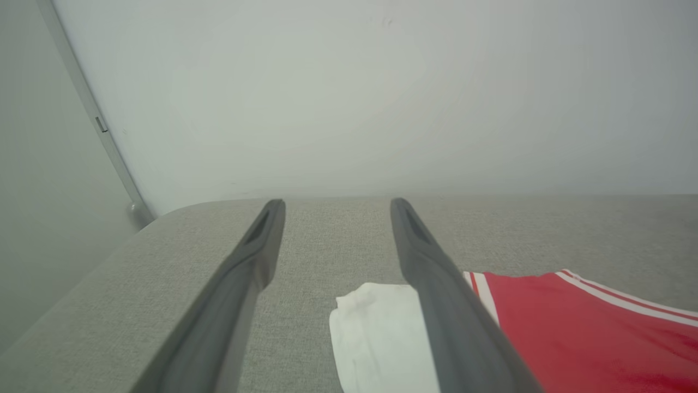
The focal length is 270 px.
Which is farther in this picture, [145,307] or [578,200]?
[578,200]

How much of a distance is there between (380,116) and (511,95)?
0.851ft

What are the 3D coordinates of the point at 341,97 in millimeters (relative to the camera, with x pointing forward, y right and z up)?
(549, -13, 186)

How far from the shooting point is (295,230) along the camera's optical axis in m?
0.360

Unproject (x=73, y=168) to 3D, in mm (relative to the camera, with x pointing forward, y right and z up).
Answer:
(548, -588, 42)

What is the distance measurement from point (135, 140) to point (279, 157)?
36.3 cm

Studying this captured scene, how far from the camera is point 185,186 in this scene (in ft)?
2.279

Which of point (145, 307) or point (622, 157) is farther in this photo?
point (622, 157)

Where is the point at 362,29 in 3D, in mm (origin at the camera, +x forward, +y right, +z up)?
(489, 28, 292)

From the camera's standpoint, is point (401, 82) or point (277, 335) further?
point (401, 82)

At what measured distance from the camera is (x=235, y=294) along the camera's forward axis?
0.223 ft

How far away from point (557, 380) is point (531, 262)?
127mm

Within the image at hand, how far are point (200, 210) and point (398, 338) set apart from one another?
1.255 ft

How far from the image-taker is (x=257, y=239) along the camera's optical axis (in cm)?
8.4

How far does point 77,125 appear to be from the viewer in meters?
0.556

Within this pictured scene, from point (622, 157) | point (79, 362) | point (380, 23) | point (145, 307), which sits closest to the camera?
point (79, 362)

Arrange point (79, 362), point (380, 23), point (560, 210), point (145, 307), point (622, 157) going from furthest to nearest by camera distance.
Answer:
point (622, 157) > point (380, 23) > point (560, 210) > point (145, 307) > point (79, 362)

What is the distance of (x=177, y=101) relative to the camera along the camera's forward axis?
1.914 ft

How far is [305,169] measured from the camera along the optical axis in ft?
2.088

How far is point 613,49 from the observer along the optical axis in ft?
1.519

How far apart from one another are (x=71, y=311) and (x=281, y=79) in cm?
47.5

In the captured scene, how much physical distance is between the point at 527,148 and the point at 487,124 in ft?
0.350

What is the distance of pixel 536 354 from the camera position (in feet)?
0.599
